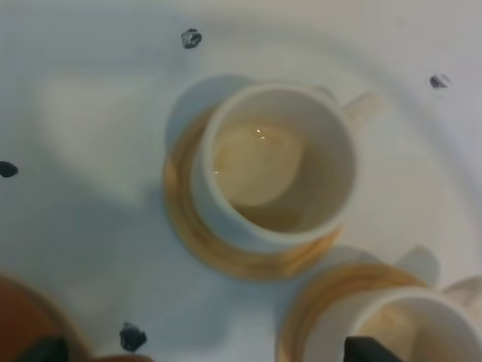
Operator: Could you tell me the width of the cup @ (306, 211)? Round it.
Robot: 5 centimetres.
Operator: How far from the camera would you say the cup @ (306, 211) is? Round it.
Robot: 21 centimetres.
